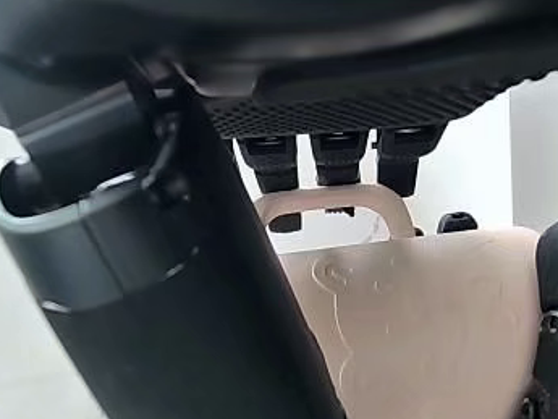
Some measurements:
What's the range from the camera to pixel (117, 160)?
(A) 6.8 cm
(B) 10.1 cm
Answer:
A
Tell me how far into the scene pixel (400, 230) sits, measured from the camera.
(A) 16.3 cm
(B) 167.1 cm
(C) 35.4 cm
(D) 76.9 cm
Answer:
A
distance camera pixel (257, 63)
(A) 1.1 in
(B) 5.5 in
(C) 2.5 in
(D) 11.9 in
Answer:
C
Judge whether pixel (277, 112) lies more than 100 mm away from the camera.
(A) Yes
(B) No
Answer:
B
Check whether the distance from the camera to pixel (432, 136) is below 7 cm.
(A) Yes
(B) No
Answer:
B
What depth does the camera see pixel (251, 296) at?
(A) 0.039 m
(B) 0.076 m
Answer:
B
